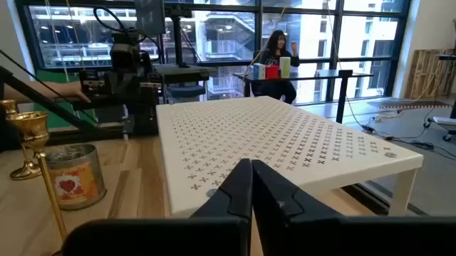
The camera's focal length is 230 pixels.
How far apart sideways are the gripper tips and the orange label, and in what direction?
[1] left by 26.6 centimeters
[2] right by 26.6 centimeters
1
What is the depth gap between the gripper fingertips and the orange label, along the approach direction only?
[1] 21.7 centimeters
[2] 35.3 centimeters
1
